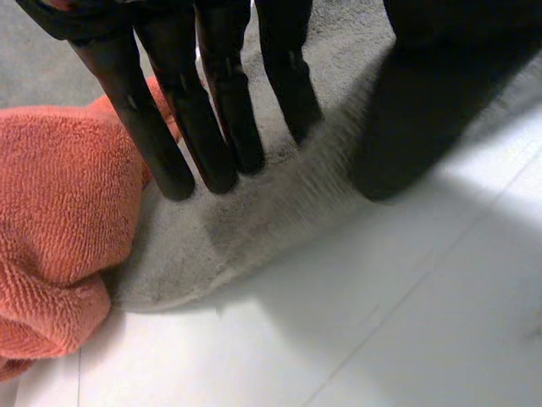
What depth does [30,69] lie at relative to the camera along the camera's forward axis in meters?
0.467

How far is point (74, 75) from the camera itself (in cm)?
49.1

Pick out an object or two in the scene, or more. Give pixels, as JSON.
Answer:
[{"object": "grey towel", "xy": [279, 212]}, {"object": "orange towel", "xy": [59, 220]}]

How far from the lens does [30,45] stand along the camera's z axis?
0.456 meters

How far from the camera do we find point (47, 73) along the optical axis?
1.562ft

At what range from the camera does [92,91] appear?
510 millimetres

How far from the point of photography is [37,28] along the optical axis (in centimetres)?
45.2
